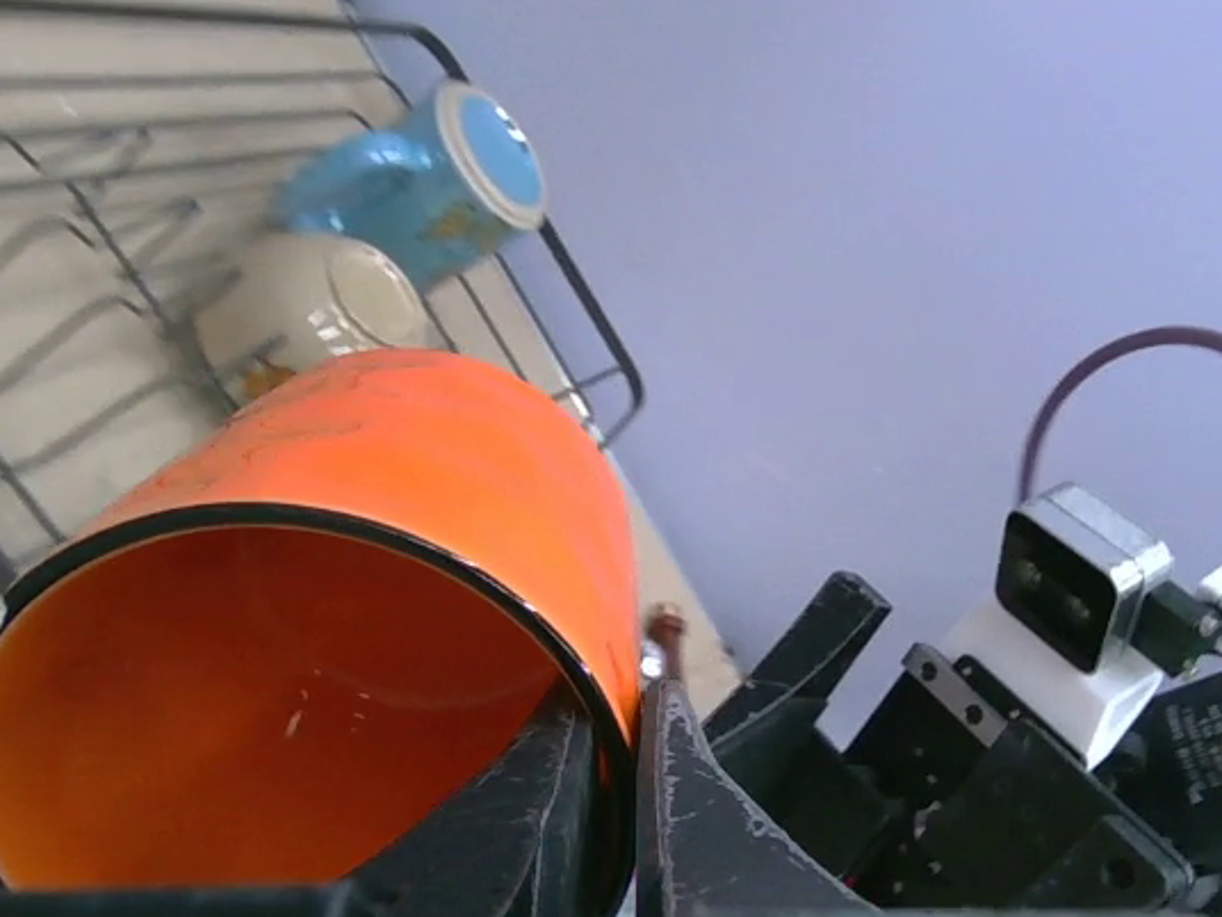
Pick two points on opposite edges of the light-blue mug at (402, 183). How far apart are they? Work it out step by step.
Physical span ≈ 8.1 cm
Edge pixels: (374, 133), (454, 274)
Span in the image = √((454 − 374)² + (274 − 133)²) = 162 px
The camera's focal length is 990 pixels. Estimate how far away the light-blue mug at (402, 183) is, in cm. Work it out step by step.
Depth = focal length × physical span ÷ span in the image = 990 × 8.1 ÷ 162 = 49.5 cm
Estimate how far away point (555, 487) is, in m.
0.15
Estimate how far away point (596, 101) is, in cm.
74.8
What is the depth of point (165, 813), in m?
0.15
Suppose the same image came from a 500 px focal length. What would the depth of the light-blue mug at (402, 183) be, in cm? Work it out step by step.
Depth = focal length × physical span ÷ span in the image = 500 × 8.1 ÷ 162 = 25.0 cm
